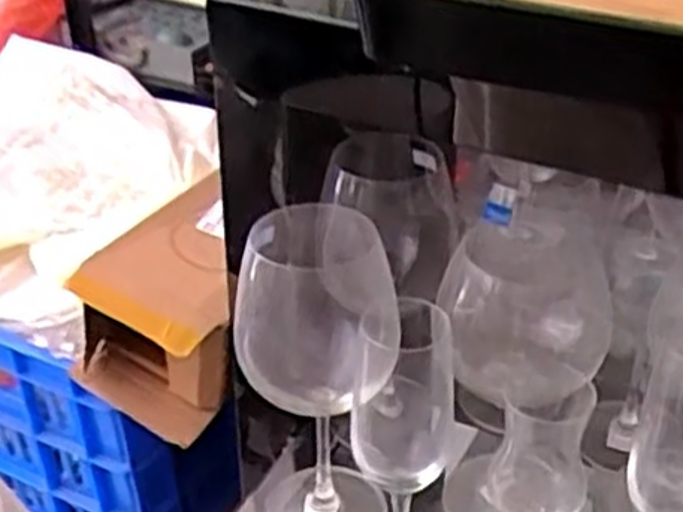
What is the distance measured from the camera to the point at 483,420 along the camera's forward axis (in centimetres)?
72.4

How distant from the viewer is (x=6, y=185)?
933 mm

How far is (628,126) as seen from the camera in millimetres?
368

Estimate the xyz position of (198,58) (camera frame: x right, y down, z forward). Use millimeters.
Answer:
(-297, -415, 2041)

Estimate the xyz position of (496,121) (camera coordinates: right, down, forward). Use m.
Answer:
(0.067, -0.058, 0.403)

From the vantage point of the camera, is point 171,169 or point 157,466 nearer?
point 157,466

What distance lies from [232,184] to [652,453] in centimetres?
31.7

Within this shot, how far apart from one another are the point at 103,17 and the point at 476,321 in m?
1.90

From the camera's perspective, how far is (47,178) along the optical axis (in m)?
0.96

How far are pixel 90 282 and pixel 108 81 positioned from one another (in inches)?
17.52

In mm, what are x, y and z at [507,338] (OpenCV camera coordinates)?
(114, 56, 633)

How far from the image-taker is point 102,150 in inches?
39.61

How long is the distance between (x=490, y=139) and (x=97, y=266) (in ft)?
1.15

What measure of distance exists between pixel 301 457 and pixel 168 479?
163 millimetres

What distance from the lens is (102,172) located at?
3.227 feet

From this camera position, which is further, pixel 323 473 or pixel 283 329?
pixel 323 473

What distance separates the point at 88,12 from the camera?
2.36 m

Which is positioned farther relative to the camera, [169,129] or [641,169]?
[169,129]

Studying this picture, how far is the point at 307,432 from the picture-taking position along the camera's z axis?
685 millimetres

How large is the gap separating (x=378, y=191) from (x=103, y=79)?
1.650ft

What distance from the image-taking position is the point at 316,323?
1.884 feet

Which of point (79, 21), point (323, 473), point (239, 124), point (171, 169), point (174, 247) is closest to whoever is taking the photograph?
point (239, 124)

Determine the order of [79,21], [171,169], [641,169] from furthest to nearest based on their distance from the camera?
1. [79,21]
2. [171,169]
3. [641,169]
